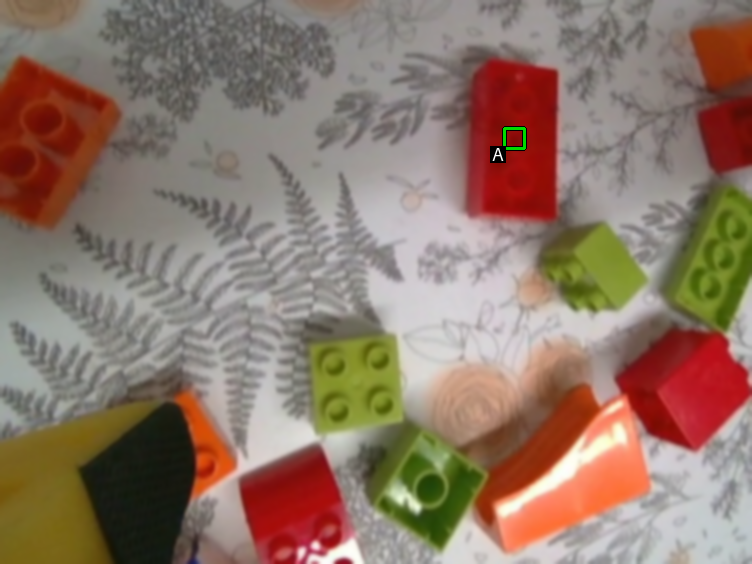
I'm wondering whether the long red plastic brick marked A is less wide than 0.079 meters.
yes
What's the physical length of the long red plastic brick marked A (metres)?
I make the long red plastic brick marked A about 0.064 meters.
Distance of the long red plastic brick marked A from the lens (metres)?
0.264 meters, roughly.
